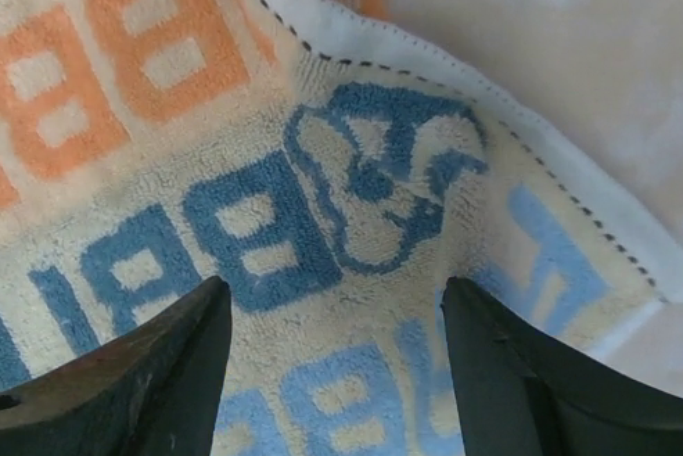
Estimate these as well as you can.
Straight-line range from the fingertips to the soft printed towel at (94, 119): 9 cm.
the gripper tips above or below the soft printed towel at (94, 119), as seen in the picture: Below.
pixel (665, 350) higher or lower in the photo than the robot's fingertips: Lower.
